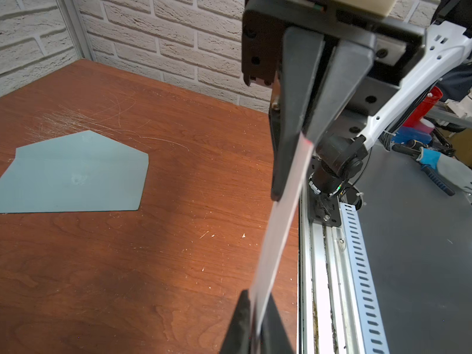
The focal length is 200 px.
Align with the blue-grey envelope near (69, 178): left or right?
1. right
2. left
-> 2.
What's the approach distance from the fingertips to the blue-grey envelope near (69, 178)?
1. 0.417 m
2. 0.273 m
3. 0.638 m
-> 2.
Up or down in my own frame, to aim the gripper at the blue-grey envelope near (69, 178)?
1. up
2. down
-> 2.
